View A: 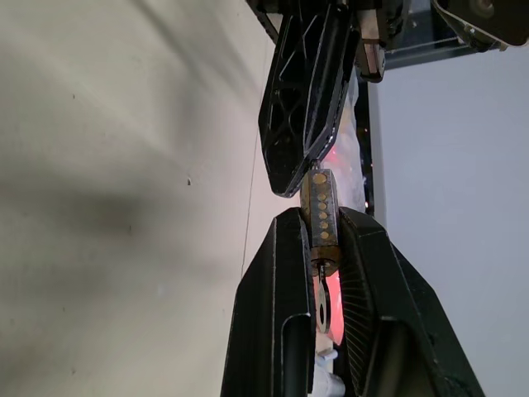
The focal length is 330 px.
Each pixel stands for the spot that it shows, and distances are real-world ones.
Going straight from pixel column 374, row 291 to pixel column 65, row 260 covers 106mm.
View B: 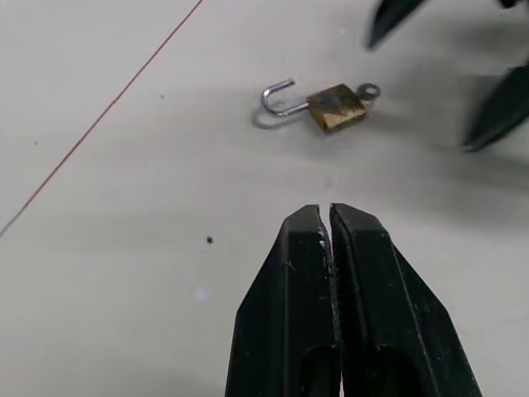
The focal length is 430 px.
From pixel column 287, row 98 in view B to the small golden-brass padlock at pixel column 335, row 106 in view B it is 29mm.
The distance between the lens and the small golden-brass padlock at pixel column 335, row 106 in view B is 213mm.
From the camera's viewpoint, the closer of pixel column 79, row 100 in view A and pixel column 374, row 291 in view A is pixel column 374, row 291 in view A.
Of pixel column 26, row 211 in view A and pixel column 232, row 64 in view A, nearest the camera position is pixel column 26, row 211 in view A.
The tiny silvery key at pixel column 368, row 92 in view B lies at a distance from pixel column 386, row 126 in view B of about 25mm.
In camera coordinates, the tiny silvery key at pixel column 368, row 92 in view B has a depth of 222mm.
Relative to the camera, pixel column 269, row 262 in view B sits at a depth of 73mm.
